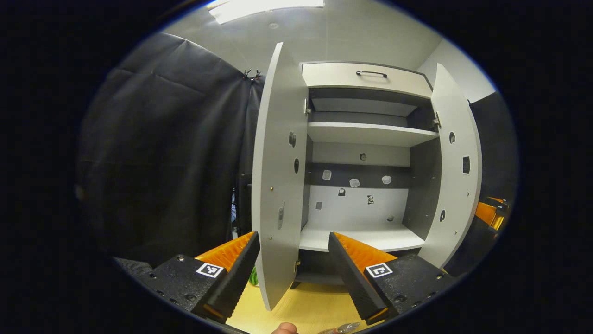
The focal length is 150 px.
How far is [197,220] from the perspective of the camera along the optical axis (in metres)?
0.533

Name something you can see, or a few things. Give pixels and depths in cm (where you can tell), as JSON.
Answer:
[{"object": "white cabinet", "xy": [366, 134], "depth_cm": 48.6}, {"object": "yellow wooden tabletop", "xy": [315, 306]}, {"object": "dark handle", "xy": [372, 73], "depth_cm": 36.8}]

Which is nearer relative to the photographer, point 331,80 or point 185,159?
point 331,80

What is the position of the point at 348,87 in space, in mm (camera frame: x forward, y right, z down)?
(402, 174, -309)

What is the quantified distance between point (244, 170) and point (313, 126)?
54.3 centimetres

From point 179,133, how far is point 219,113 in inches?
10.59

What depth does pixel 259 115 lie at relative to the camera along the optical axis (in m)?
0.191

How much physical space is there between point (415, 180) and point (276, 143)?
2.069 feet

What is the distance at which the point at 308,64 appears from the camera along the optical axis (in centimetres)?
43.4

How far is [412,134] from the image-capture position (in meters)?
0.388

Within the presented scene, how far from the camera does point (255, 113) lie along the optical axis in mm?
848

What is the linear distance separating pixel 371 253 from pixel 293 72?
1.318ft

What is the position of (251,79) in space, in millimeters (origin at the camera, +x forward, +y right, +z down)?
(888, -339, -765)

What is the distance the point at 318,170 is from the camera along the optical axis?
694 millimetres

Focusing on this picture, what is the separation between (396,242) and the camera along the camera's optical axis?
1.249ft

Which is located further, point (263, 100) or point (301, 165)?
point (301, 165)

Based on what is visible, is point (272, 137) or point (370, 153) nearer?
point (272, 137)

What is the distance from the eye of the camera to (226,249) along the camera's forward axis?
99mm
